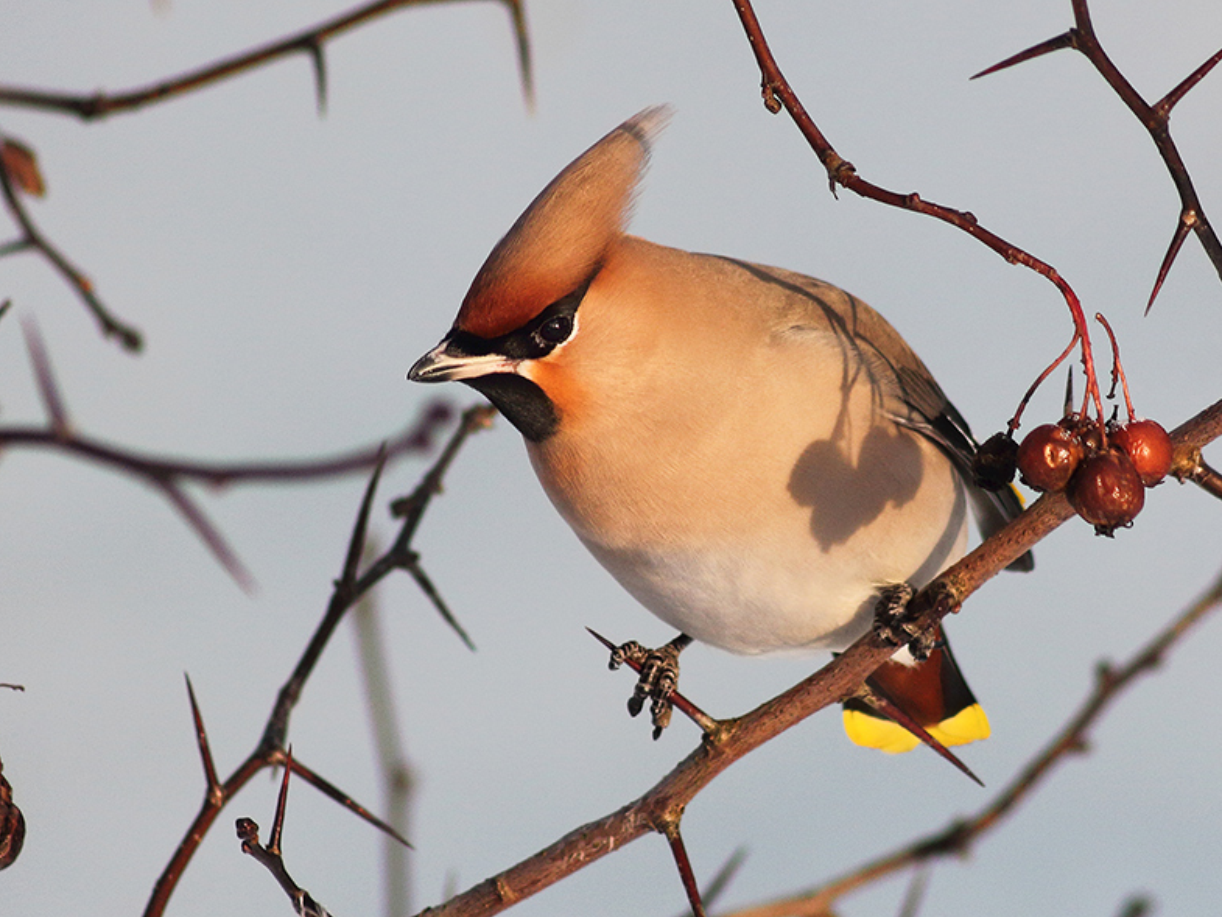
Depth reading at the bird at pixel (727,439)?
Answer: 20.2 inches
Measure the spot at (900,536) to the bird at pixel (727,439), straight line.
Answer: 1.6 inches
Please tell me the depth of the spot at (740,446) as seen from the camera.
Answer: 20.2 inches
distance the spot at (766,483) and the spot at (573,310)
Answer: 1.9 inches
